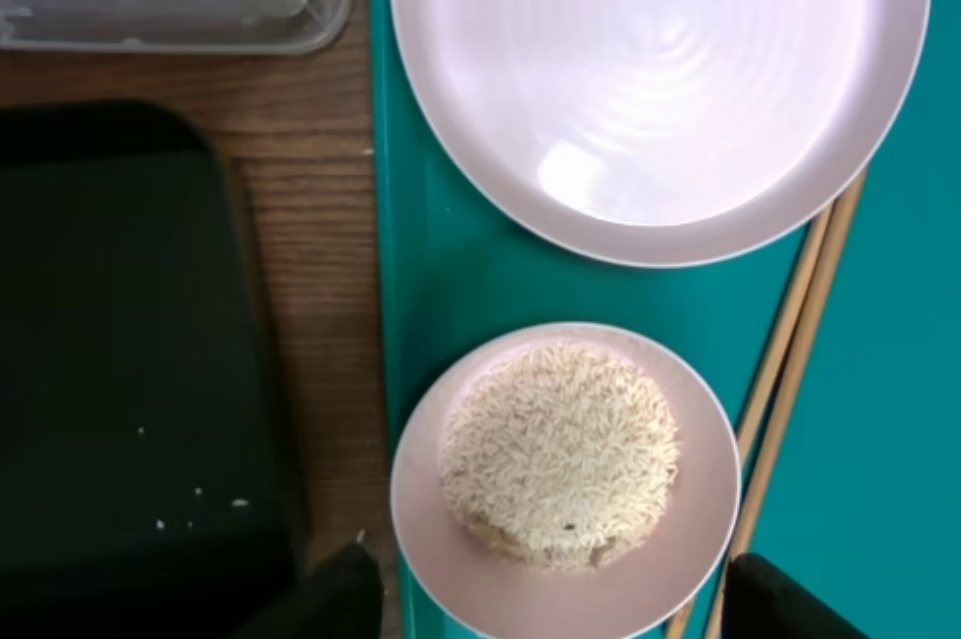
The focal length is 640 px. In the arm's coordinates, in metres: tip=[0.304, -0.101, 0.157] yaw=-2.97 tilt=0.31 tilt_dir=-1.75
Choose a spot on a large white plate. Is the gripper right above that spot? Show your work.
Large white plate: pixel (659, 126)
Where the gripper would land: (509, 376)
Offset right in the picture ≈ 0.056 m
Offset up in the picture ≈ 0.094 m
Picture right, in the arm's axes = (cos(yaw), sin(yaw)) = (cos(-2.97), sin(-2.97)) = (-0.985, -0.171)
Picture up, in the arm's axes = (-sin(yaw), cos(yaw)) = (0.171, -0.985)
Move = offset right × picture right + offset up × picture up = 0.056 × (-0.985, -0.171) + 0.094 × (0.171, -0.985) = (-0.039, -0.102) m
Target = tip + move = (0.304, -0.101) + (-0.039, -0.102) = (0.265, -0.203) m
Length of the move = √((-0.039)² + (-0.102)²) = 0.109 m
Lined up (within 0.02 m)? 0.109 ≥ 0.02, so no
